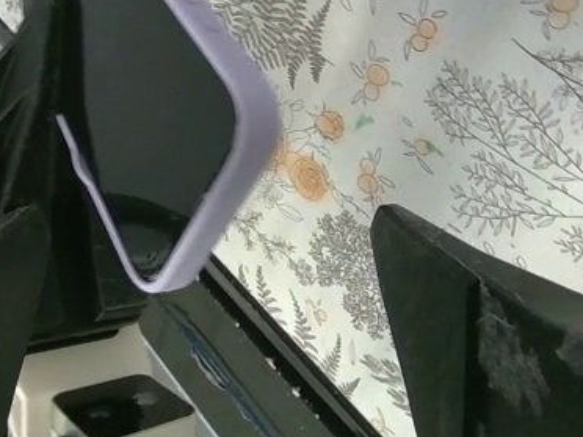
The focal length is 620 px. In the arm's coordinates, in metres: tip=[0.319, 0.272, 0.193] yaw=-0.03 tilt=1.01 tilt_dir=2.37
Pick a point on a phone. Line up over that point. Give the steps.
Phone: at (170, 122)
Spot straight below the gripper: (208, 220)
Error right in the image ≈ -0.020 m
Error up in the image ≈ 0.020 m
Image right, in the arm's axes = (cos(yaw), sin(yaw)) = (cos(-0.03), sin(-0.03)) = (1.000, -0.030)
Image up, in the arm's axes = (-sin(yaw), cos(yaw)) = (0.030, 1.000)
Move = error right × image right + error up × image up = -0.020 × (1.000, -0.030) + 0.020 × (0.030, 1.000) = (-0.019, 0.021) m
Goal = tip + move = (0.319, 0.272) + (-0.019, 0.021) = (0.300, 0.293) m
Length of the move = √((-0.019)² + 0.021²) = 0.028 m
Lined up already (within 0.02 m)? 0.028 ≥ 0.02, so no
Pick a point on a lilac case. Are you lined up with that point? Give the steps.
Lilac case: at (254, 102)
Spot straight below the gripper: (208, 220)
Error right in the image ≈ 0.011 m
Error up in the image ≈ 0.030 m
Image right, in the arm's axes = (cos(yaw), sin(yaw)) = (cos(-0.03), sin(-0.03)) = (1.000, -0.030)
Image up, in the arm's axes = (-sin(yaw), cos(yaw)) = (0.030, 1.000)
Move = error right × image right + error up × image up = 0.011 × (1.000, -0.030) + 0.030 × (0.030, 1.000) = (0.012, 0.030) m
Goal = tip + move = (0.319, 0.272) + (0.012, 0.030) = (0.331, 0.302) m
Length of the move = √(0.012² + 0.030²) = 0.032 m
Lined up (within 0.02 m)? 0.032 ≥ 0.02, so no
